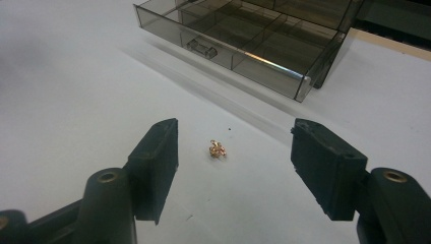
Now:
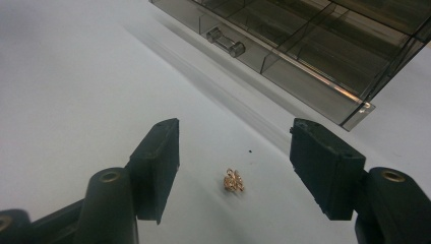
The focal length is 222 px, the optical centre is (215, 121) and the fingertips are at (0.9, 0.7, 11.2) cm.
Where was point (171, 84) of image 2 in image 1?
[163, 88]
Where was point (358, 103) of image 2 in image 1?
[300, 78]
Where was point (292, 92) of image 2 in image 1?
[256, 80]
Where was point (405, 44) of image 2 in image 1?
[333, 36]
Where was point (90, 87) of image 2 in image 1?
[97, 96]
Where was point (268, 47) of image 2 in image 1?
[234, 47]
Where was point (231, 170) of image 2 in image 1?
[214, 140]
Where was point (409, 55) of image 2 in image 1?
[336, 44]
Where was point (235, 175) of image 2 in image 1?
[218, 144]
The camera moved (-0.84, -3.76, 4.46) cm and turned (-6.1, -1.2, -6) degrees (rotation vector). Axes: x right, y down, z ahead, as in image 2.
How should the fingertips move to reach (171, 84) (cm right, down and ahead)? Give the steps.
Match in image 1: (163, 88)
Lens distortion: small
With the camera's turn undone = (163, 88) rotated by (6.1, 1.2, 6) degrees = (172, 58)
Parallax in y = 58 - 84 = -26 px
Pixels from centre = 58 - 121 = -63 px
Depth = (focal length * move down - pixels from centre * move ahead) / parallax = (222 * (-3.76) - (-63) * 4.46) / (-26) = (-834.72 - (-280.98)) / (-26) = -553.74 / (-26) = 21.3 cm
Right of the camera = (x - centre x) * depth / focal length = (171 - 215) * 21.3 / 222 = -4.2 cm
Down from the camera = (y - centre y) * depth / focal length = (84 - 121) * 21.3 / 222 = -3.6 cm
Offset = (right, down, depth) - fingertips = (-4.2, -3.6, 21.3) - (0.9, 0.7, 11.2) = (-5.1, -4.3, 10.1) cm
Is that point where the fingertips would close? no
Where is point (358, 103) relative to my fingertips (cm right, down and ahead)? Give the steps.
Match in image 1: (300, 78)
Lens distortion: small
With the camera's turn undone = (300, 78) rotated by (6.1, 1.2, 6) degrees = (313, 62)
Parallax in x = 313 - 358 = -45 px
Pixels from centre = 313 - 215 = 98 px
Depth = (focal length * move right - pixels from centre * move ahead) / parallax = (222 * (-0.84) - 98 * 4.46) / (-45) = (-186.48 - 437.08) / (-45) = -623.56 / (-45) = 13.9 cm
Right of the camera = (x - centre x) * depth / focal length = (358 - 215) * 13.9 / 222 = 9.0 cm
Down from the camera = (y - centre y) * depth / focal length = (103 - 121) * 13.9 / 222 = -1.1 cm
Offset = (right, down, depth) - fingertips = (9.0, -1.1, 13.9) - (0.9, 0.7, 11.2) = (8.1, -1.8, 2.7) cm
Is that point where the fingertips would close? no
